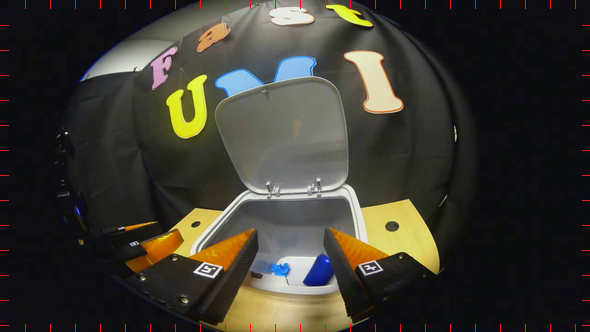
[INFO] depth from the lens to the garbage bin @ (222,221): 23.5cm
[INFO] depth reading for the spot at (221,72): 44.9cm
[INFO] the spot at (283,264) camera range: 37.5cm
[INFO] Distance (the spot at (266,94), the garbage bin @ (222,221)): 25.8cm
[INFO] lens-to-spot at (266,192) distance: 30.2cm
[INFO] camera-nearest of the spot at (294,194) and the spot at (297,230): The spot at (294,194)
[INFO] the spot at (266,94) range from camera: 20.1cm
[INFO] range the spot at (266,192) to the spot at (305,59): 53.3cm
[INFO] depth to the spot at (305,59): 40.4cm
